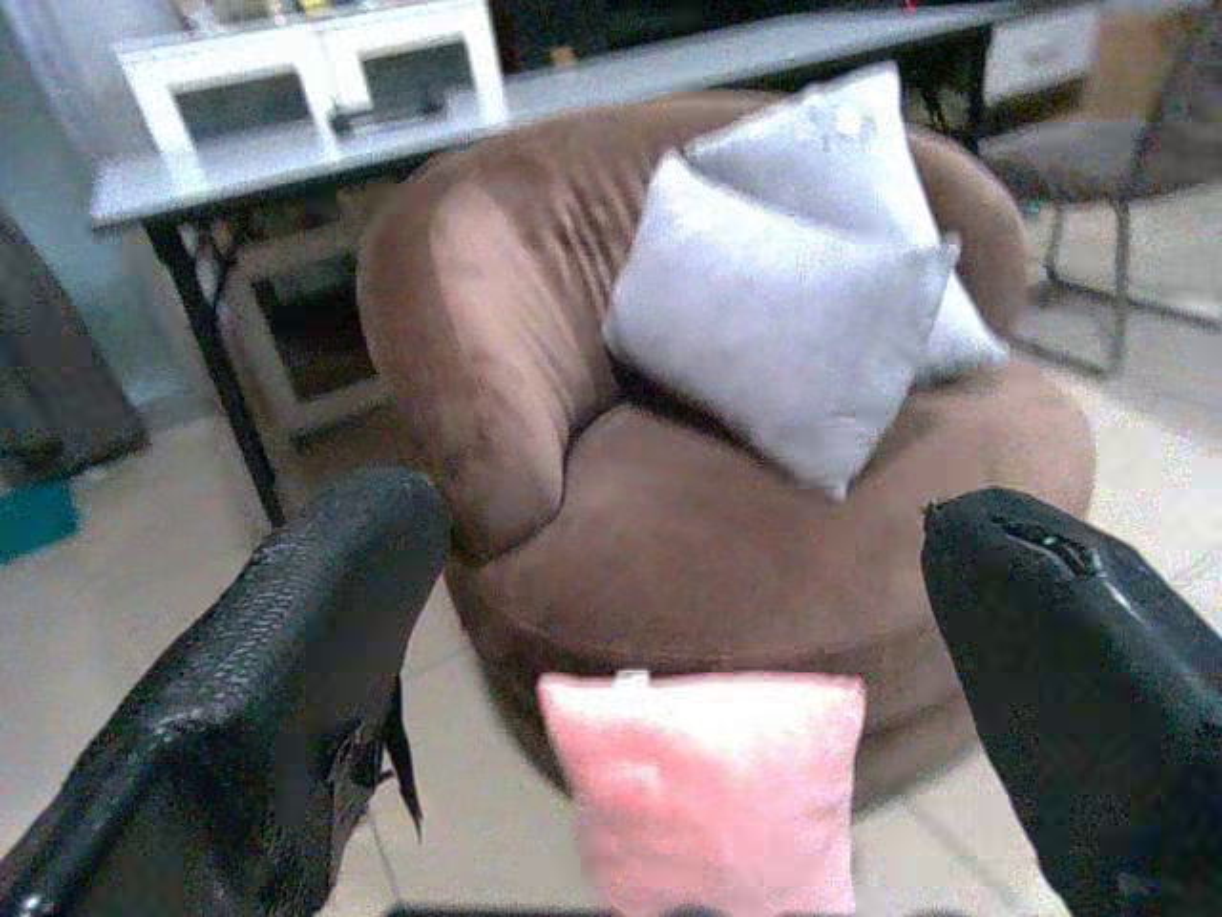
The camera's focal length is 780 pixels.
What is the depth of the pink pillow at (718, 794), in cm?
66.9
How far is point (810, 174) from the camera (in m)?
0.937
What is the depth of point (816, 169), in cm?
93.6
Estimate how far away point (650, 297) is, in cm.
90.1
